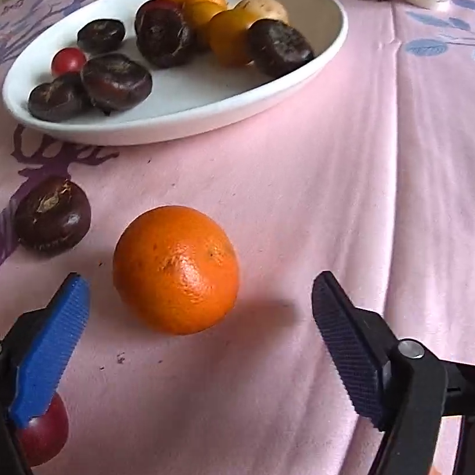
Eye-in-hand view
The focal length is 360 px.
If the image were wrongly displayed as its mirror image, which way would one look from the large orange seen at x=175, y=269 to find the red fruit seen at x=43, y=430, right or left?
right
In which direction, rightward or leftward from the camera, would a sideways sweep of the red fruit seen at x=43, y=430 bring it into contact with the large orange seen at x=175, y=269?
rightward
